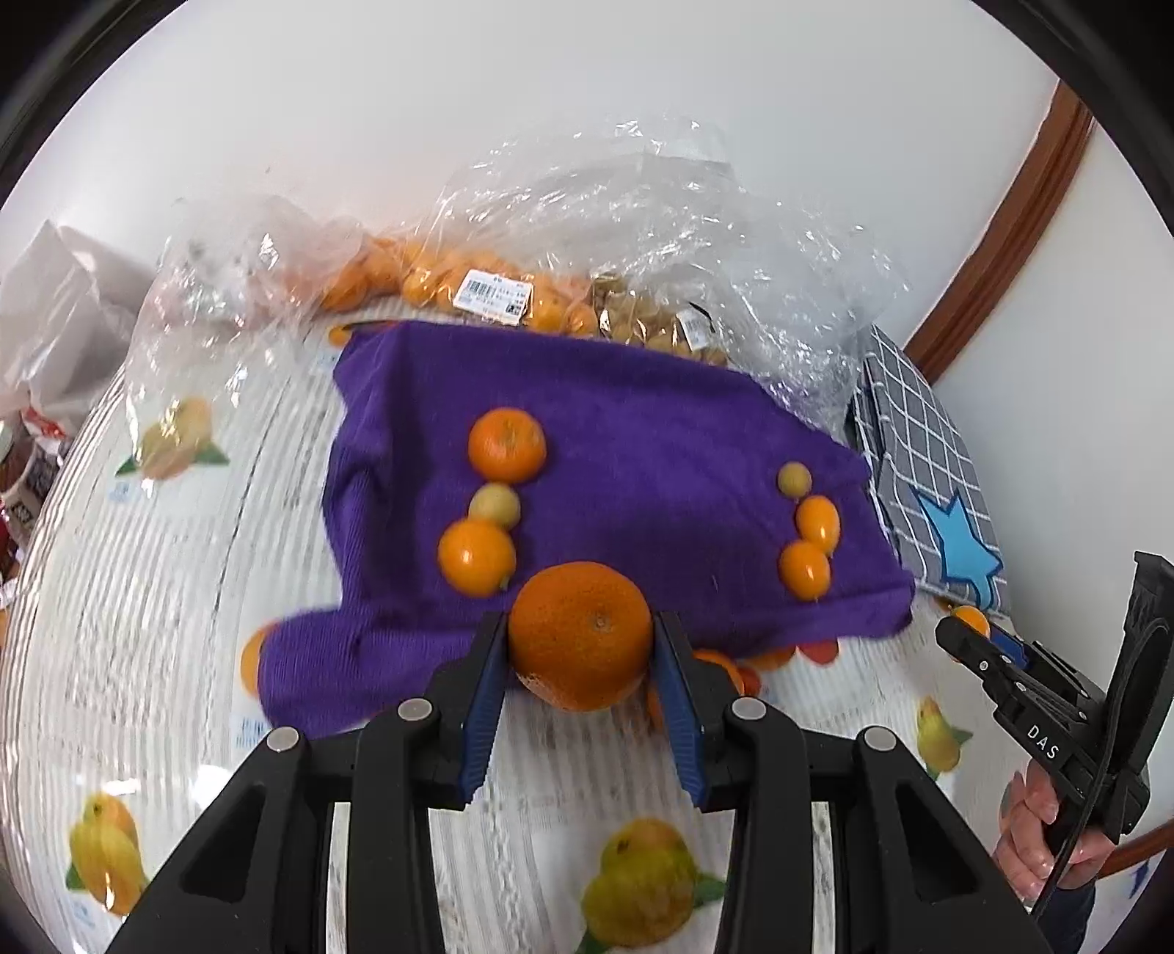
Input: Sweeping your eyes left to right across the picture, which one do you see second, the orange at pixel (478, 556) or the small green fruit at pixel (794, 479)?
Output: the small green fruit
Input: If the camera's view of one object were obstructed by the other after lining them up, which would be getting obstructed, the large rough-skinned mandarin at pixel (579, 645) or the orange at pixel (478, 556)?
Output: the orange
Input: With x increasing toward the image's left edge, which of the orange at pixel (478, 556) or the small green fruit at pixel (794, 479) has the larger x?
Output: the orange
